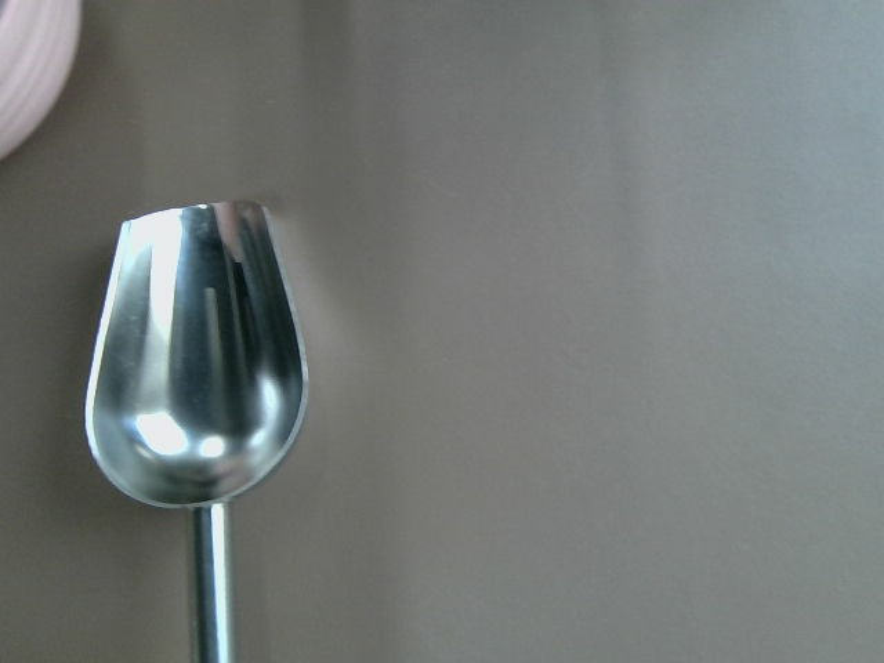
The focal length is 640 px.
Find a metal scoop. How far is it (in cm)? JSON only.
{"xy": [198, 397], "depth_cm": 29.0}
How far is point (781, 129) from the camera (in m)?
0.316
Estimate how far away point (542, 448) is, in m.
0.312
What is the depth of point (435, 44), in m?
0.331
